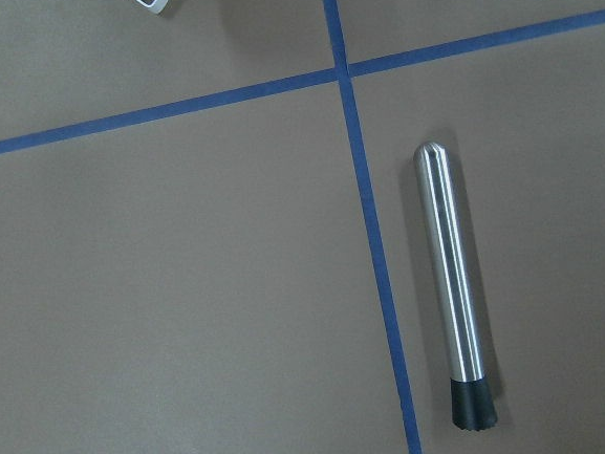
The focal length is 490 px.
<question>Distance of the spot at 129,380 from the lens?
a: 39.4 cm b: 58.4 cm c: 86.8 cm</question>
<answer>a</answer>
<question>need distance the spot at 297,6 to the spot at 494,62
a: 14.9 cm b: 25.7 cm c: 76.5 cm d: 44.4 cm</question>
<answer>a</answer>
<question>Can you tell how far the spot at 469,329 is from the camera?
a: 18.7 cm b: 34.9 cm c: 121.0 cm d: 65.0 cm</question>
<answer>b</answer>
<question>What depth would a depth sensor at the camera report for the spot at 195,319?
a: 17.7 cm b: 38.4 cm c: 83.6 cm d: 181.7 cm</question>
<answer>b</answer>
<question>Roughly how far is the spot at 390,251 from the spot at 195,319 in the actual scene?
a: 2.5 cm b: 8.6 cm c: 16.0 cm d: 4.6 cm</question>
<answer>c</answer>
<question>The spot at 390,251 is how far from the camera?
a: 77.0 cm b: 161.9 cm c: 340.3 cm d: 36.6 cm</question>
<answer>d</answer>
